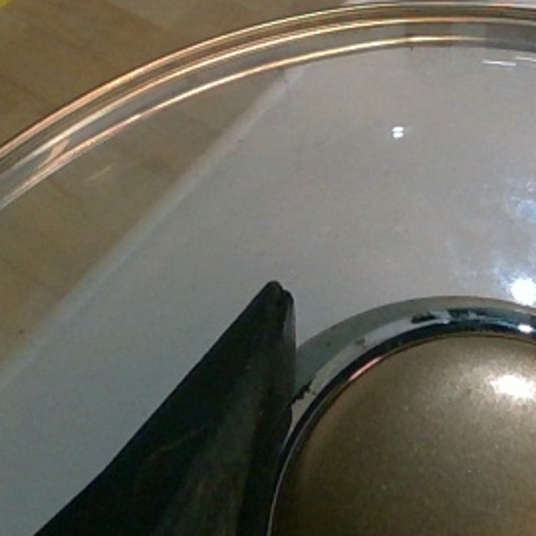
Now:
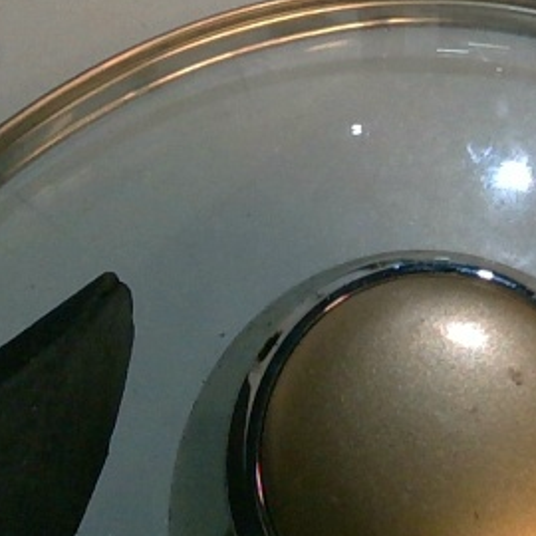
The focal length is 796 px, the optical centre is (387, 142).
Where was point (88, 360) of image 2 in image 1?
on the gripper
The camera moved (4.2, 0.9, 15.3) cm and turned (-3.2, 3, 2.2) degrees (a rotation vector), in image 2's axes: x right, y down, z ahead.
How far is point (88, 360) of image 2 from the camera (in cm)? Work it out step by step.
Match in image 1: it moves with the camera, so can't triangulate
Depth ≈ 8.7 cm
